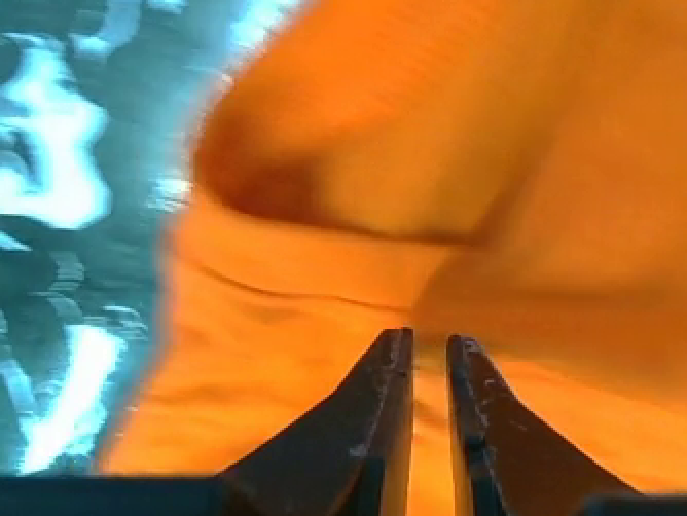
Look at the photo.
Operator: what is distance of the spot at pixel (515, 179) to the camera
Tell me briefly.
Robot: Depth: 13.5 centimetres.
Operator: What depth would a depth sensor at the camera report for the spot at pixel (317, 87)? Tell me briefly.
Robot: Roughly 13.8 centimetres from the viewpoint.
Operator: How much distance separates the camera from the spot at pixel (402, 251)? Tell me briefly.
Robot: Roughly 14.2 centimetres.
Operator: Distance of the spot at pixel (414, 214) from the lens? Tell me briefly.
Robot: 14.0 centimetres.
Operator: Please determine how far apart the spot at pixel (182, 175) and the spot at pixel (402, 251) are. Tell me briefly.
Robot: ~5.0 centimetres
